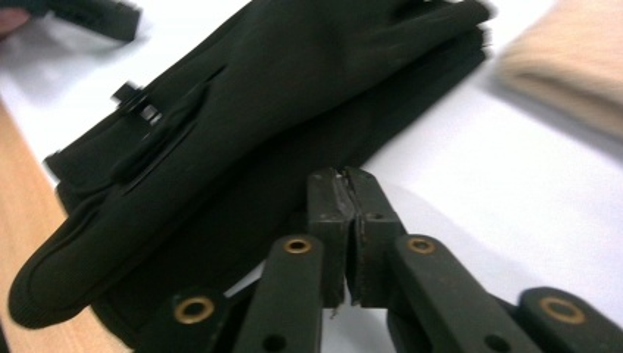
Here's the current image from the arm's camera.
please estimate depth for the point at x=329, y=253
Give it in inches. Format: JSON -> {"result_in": 2.9}
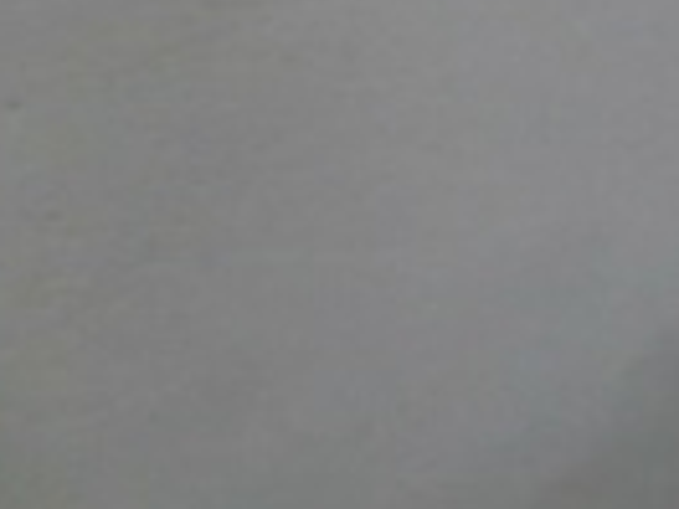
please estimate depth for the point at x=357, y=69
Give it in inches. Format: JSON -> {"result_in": 4.7}
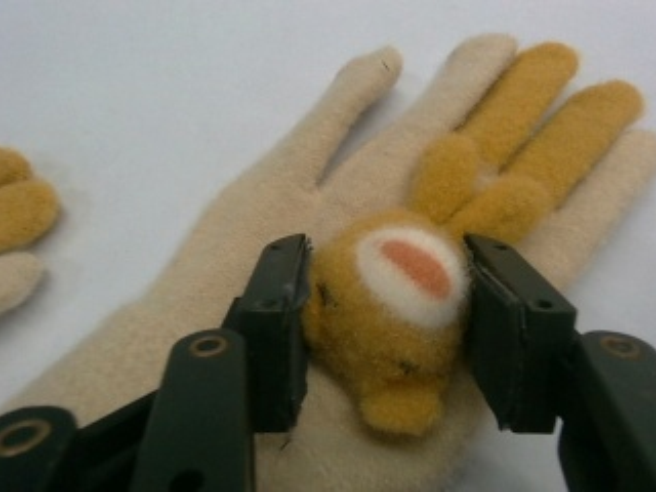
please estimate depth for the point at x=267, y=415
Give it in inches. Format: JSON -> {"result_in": 2.7}
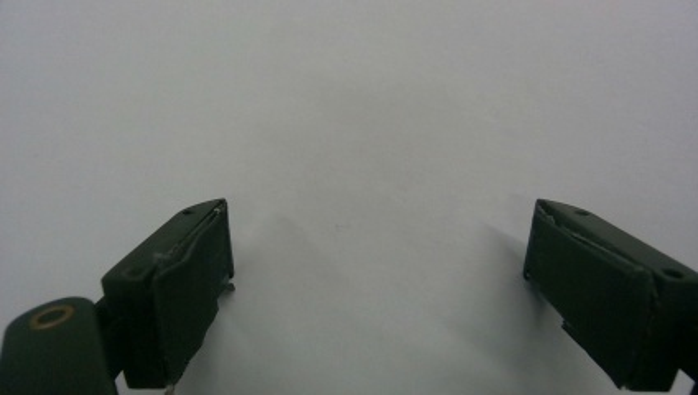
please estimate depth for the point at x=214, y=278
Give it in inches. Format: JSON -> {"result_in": 3.1}
